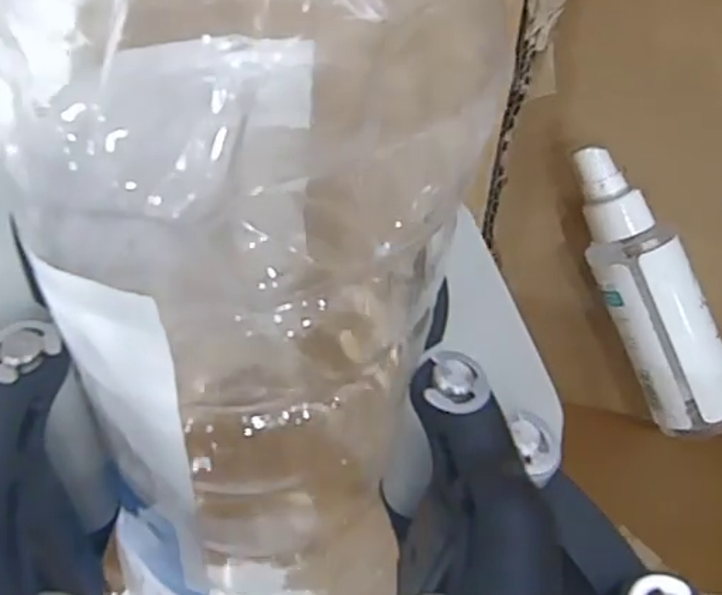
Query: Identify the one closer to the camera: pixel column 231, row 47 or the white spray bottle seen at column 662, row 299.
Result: Pixel column 231, row 47 is the nearer one.
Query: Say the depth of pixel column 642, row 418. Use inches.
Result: It's about 14.4 in away.
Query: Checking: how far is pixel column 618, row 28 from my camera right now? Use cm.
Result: About 32.9 cm from the camera.
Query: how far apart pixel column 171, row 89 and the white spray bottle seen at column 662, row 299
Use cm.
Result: Around 29.5 cm.
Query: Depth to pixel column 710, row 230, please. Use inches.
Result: Pixel column 710, row 230 sits about 13.6 in away.
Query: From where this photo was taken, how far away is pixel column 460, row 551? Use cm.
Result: 8.1 cm.
